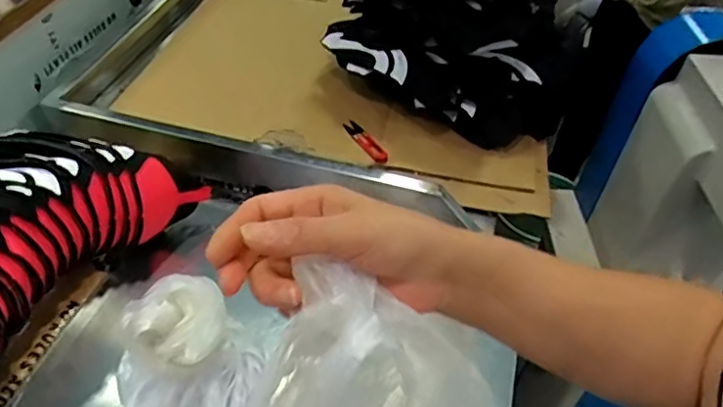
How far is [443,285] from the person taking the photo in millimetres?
330

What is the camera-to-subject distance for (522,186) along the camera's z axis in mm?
806

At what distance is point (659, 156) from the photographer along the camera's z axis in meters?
0.76

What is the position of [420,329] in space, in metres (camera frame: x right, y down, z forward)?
(0.030, 0.065, 0.303)

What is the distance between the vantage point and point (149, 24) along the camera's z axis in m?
1.07

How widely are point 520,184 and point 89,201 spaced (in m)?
0.55

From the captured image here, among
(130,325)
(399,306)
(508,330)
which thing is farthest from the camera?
(130,325)

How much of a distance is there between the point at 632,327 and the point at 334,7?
918 mm

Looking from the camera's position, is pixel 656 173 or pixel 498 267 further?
pixel 656 173

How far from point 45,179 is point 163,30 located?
0.56 meters

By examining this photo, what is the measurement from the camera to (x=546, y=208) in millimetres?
797

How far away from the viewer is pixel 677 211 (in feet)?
2.50

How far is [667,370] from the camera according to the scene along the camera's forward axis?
368 millimetres

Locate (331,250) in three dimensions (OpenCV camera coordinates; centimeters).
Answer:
(-1.5, 2.4, 30.1)

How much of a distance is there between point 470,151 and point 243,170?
33.0 cm

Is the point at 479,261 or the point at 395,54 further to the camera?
the point at 395,54

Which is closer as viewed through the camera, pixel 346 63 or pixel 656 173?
pixel 656 173

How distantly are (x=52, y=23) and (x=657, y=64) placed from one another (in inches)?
35.72

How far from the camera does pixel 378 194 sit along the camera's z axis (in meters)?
0.75

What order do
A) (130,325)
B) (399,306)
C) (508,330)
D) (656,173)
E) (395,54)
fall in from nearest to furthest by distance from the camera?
1. (399,306)
2. (508,330)
3. (130,325)
4. (656,173)
5. (395,54)

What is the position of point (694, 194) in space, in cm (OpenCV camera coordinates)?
(39.9, -1.1, 71.8)

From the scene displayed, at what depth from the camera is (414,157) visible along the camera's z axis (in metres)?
0.87

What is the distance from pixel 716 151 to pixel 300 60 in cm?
66.4
